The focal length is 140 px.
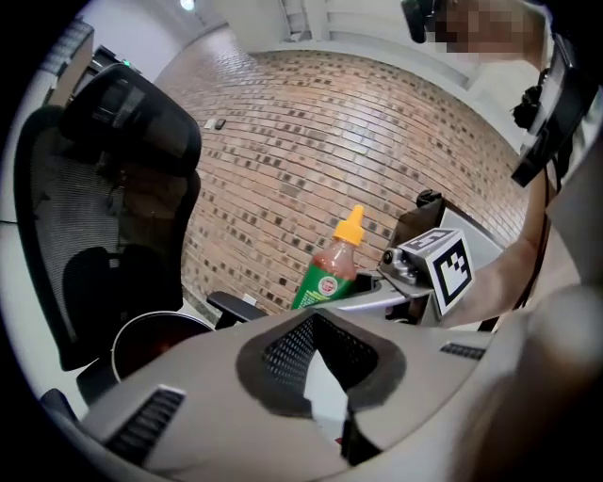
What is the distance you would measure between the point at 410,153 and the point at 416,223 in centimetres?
49.3

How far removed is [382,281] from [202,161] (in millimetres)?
1302

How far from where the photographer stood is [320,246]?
28.72 inches

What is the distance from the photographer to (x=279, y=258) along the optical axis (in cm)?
76.7

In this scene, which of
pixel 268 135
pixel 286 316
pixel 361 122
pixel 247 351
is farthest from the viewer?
pixel 268 135

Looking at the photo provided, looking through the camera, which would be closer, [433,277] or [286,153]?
[433,277]

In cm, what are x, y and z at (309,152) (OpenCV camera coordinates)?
(-0.3, -46.9, 72.7)

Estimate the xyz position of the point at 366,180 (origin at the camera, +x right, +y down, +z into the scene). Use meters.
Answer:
(0.296, -0.295, 0.683)

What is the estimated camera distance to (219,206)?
82.7 cm

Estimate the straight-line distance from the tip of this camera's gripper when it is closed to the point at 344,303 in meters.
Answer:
0.028

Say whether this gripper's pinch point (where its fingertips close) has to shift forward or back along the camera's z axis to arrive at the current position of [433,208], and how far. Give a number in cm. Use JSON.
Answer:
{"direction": "forward", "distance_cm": 24.6}

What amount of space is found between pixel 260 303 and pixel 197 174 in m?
0.743

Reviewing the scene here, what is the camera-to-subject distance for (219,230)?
830 millimetres

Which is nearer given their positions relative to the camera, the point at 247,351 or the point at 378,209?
the point at 247,351

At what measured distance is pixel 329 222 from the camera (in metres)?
0.720

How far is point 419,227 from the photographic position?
418 mm

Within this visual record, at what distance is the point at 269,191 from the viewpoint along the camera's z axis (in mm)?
769

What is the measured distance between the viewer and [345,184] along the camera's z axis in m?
0.702

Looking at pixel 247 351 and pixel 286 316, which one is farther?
pixel 286 316

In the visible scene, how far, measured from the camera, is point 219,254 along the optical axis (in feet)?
2.733

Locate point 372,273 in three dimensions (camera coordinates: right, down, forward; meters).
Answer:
(0.083, 0.049, 0.177)

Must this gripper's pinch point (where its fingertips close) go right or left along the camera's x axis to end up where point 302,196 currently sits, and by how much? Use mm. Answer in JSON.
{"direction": "left", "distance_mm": 45}

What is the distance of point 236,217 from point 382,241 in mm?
839

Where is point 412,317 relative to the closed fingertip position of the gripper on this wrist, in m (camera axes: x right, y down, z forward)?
(0.094, 0.028, 0.003)

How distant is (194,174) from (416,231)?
766 mm

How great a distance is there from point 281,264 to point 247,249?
22.8 centimetres

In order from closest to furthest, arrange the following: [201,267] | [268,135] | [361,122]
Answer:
[361,122], [268,135], [201,267]
